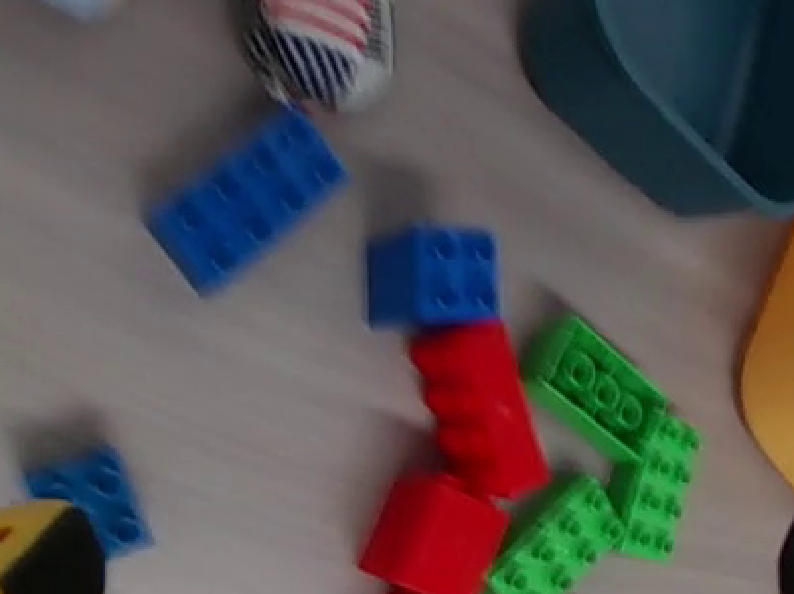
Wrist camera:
**Question:** If a tracker's offset is estimated x minus true x (rightward positive), and it put the estimate on the blue square brick near (429, 275) when the truth was the green brick near (561, 537), is the offset positive or negative?
**Answer:** negative

**Question:** In this photo, which edge of the green lego near (599, 395) faces toward the red lego near (475, 395): left or right?
**Answer:** left

**Question:** If the camera image were mistakenly flipped horizontally, would the green brick near (561, 537) appear to the right or left of the gripper?
**Answer:** left

**Question:** If the camera were centred on the green lego near (599, 395) and should pan to centre the red lego near (475, 395), which pan direction would be an error, right or left?
**Answer:** right

